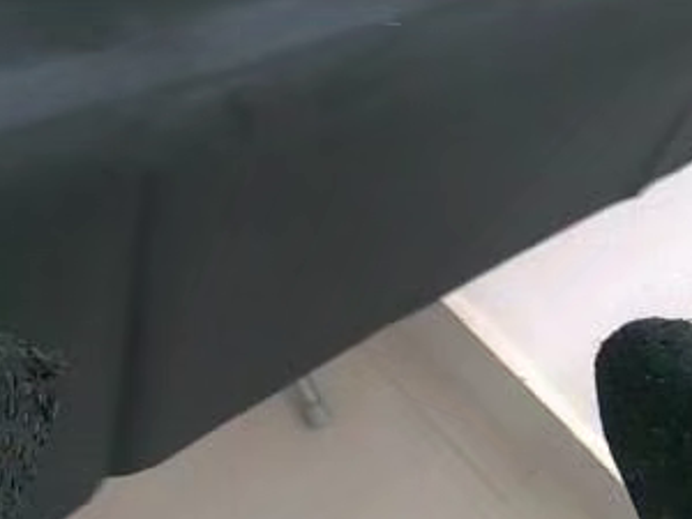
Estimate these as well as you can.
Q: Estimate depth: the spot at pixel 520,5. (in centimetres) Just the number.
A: 25.1
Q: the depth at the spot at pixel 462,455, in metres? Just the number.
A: 0.983
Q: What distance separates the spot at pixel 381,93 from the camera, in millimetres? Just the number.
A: 221
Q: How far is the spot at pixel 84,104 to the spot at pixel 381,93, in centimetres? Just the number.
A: 7.8
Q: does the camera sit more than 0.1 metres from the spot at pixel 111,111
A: yes
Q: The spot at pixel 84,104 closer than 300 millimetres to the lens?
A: yes
